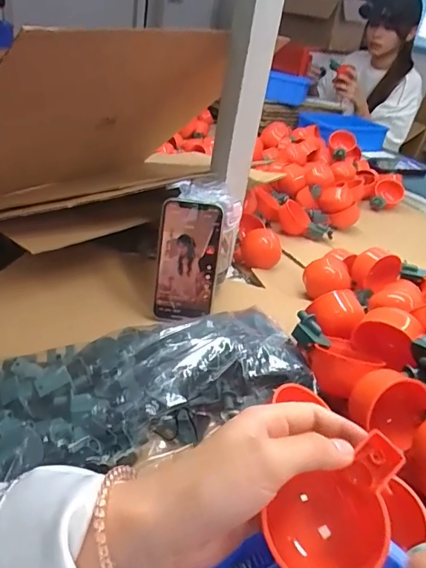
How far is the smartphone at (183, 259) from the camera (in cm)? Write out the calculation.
Edge pixels: (191, 202), (179, 319)
Physical size across the line of sight: about 14.0 cm
Size in pixels = sqrt((191 - 179)^2 + (319 - 202)^2) = 118 px
Focal length: about 450 px
Distance = focal length * physical size / size in pixels = 450 * 14.0 / 118 = 53.4 cm
